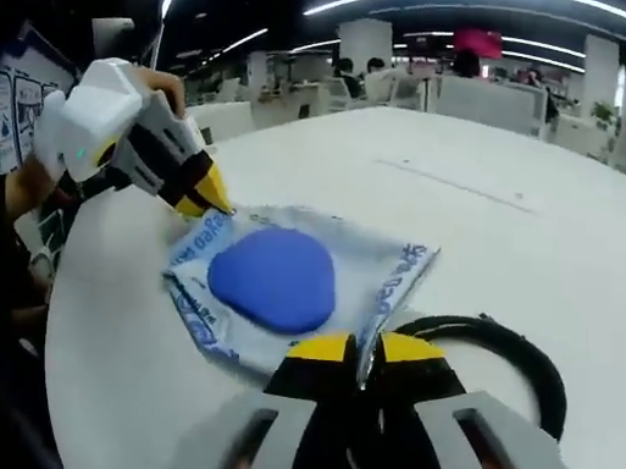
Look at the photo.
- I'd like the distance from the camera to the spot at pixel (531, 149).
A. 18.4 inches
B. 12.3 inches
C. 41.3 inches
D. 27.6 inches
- A. 18.4 inches
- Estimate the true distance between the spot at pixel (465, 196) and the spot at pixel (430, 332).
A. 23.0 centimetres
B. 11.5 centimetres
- A. 23.0 centimetres
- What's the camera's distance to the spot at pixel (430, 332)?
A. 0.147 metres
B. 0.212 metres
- A. 0.147 metres
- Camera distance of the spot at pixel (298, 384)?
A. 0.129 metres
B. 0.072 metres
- B. 0.072 metres
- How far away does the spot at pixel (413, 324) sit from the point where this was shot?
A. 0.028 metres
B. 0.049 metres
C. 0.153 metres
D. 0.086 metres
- C. 0.153 metres
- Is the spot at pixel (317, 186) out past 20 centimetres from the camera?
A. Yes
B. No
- A. Yes
